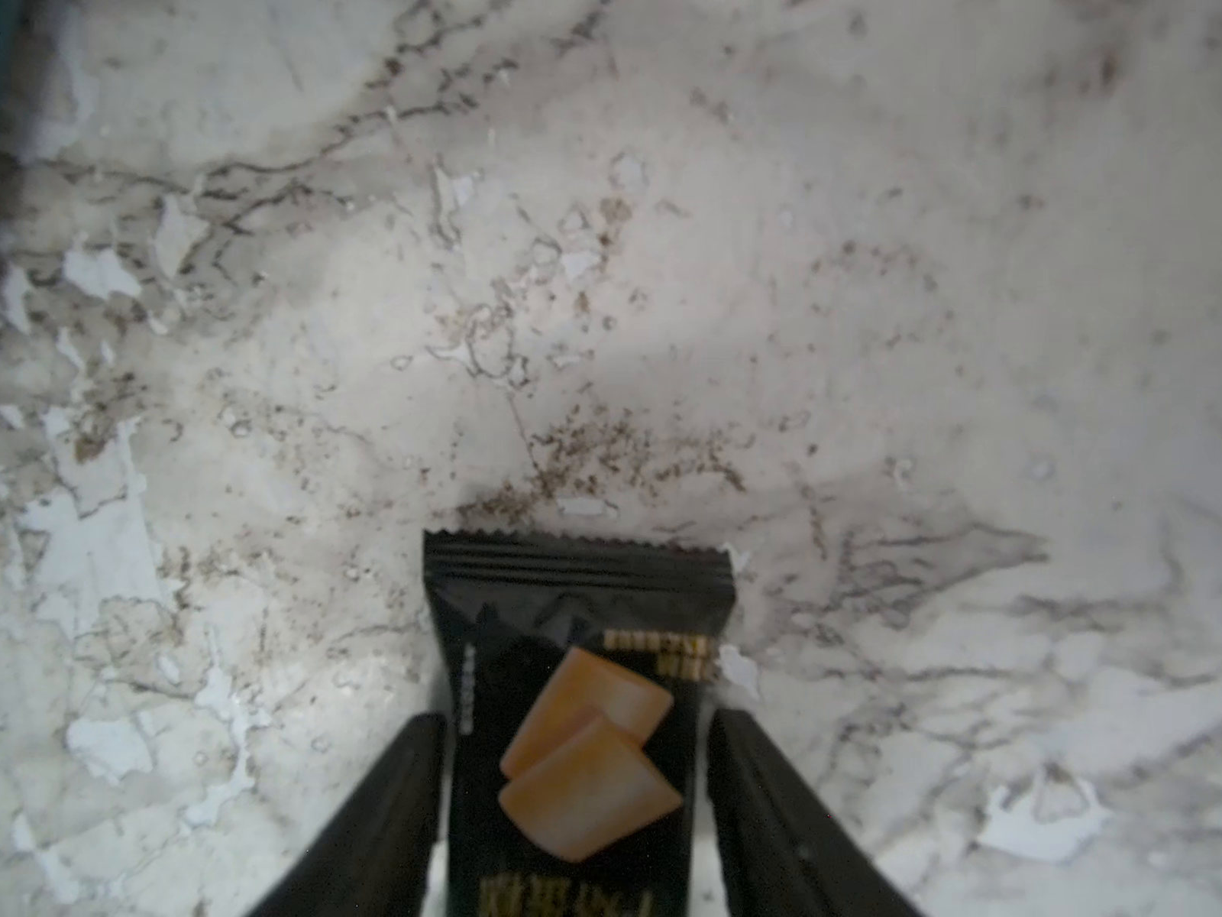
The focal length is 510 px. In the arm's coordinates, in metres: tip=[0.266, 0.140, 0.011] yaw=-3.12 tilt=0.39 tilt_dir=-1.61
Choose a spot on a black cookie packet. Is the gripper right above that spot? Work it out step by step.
Black cookie packet: pixel (582, 604)
Going straight down, the gripper lands at: (568, 748)
Gap right in the image ≈ 0.002 m
Gap up in the image ≈ 0.029 m
Image right, in the arm's axes = (cos(yaw), sin(yaw)) = (cos(-3.12), sin(-3.12)) = (-1.000, -0.022)
Image up, in the arm's axes = (-sin(yaw), cos(yaw)) = (0.022, -1.000)
Move = gap right × image right + gap up × image up = 0.002 × (-1.000, -0.022) + 0.029 × (0.022, -1.000) = (-0.001, -0.029) m
Target = tip + move = (0.266, 0.140) + (-0.001, -0.029) = (0.265, 0.111) m
Length of the move = √((-0.001)² + (-0.029)²) = 0.029 m
Lined up (within 0.02 m)? 0.029 ≥ 0.02, so no
